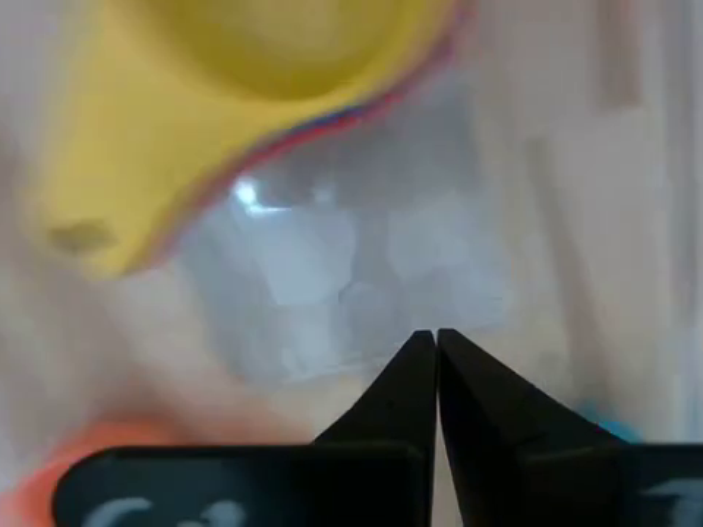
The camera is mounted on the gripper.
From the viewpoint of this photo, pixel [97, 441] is 0.217 meters away.
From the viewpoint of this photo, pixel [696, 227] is 0.175 meters away.
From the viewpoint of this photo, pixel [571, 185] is 0.172 meters away.
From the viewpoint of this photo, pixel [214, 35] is 0.150 meters away.
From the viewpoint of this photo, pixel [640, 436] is 0.212 meters away.
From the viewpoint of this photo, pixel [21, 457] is 0.228 meters away.
